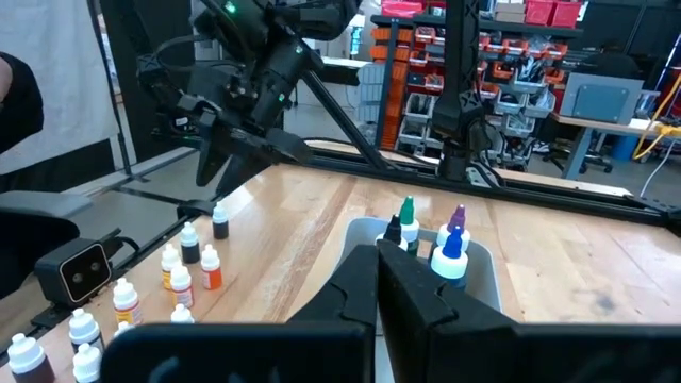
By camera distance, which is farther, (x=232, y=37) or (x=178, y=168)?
(x=178, y=168)

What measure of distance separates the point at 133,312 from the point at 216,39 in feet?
0.94

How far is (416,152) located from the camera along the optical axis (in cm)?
225.0

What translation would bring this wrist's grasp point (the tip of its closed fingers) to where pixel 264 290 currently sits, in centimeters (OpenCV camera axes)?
(-9.3, 8.5, 25.4)

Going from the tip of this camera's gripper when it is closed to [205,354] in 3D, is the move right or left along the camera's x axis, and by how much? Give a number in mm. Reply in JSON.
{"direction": "left", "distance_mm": 25}

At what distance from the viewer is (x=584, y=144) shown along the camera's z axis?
85.33 inches

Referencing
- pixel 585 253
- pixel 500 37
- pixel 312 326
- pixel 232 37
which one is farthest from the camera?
pixel 500 37

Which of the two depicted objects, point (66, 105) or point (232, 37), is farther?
point (66, 105)

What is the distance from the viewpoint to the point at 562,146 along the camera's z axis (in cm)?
338.1

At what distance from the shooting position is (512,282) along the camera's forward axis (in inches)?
16.21

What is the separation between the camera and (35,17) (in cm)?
181.6

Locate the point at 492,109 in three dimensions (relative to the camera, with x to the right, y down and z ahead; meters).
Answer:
(0.893, -0.501, 2.041)

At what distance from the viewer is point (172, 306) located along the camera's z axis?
33.0cm

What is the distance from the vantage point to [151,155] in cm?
270.8

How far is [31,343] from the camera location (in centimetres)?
23.7

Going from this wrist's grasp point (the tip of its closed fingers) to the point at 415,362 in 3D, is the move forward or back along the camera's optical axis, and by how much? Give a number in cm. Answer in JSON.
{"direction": "back", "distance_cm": 4.2}

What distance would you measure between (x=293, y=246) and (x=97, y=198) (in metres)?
2.24

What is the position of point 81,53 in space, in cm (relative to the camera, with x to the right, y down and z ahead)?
(-157.5, -84.3, 205.8)

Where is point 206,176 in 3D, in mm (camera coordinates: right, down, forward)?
(-161, -20, 408)

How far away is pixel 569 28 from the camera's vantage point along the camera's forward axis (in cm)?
185.8

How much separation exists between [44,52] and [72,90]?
0.765ft

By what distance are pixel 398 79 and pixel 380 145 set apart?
503 millimetres

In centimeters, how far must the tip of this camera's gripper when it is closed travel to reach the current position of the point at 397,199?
49.1

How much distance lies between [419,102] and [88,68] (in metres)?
2.08

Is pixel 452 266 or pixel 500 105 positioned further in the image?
pixel 500 105

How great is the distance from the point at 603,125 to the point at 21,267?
8.036 feet

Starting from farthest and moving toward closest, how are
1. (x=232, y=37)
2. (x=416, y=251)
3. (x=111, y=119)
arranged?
(x=111, y=119)
(x=232, y=37)
(x=416, y=251)
